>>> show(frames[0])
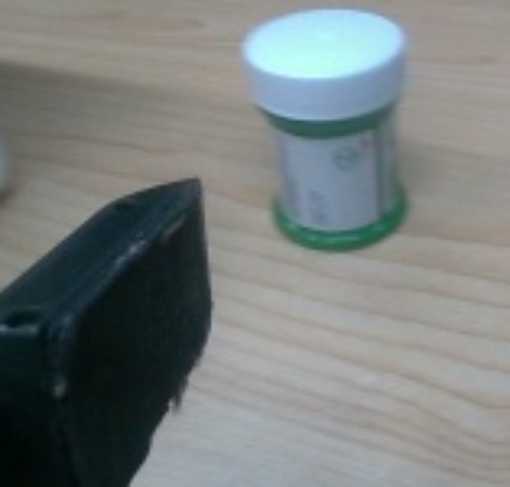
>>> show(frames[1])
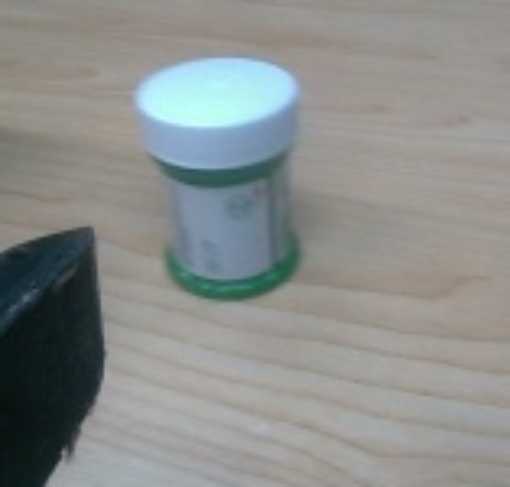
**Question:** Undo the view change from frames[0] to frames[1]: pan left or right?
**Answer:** left

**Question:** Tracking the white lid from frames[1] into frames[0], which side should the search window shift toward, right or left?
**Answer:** right

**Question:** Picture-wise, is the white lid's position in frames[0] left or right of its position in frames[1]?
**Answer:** right

